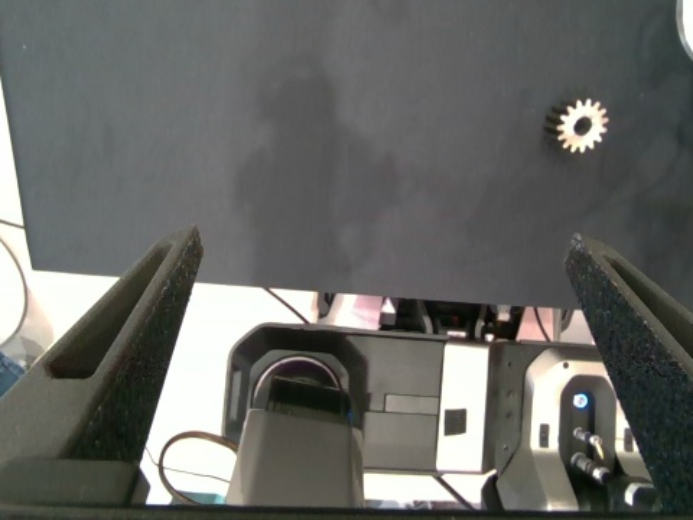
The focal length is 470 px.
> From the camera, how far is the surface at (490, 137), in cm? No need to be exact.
around 40 centimetres
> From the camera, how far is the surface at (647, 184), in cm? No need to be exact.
around 42 centimetres
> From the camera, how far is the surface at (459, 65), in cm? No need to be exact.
around 37 centimetres
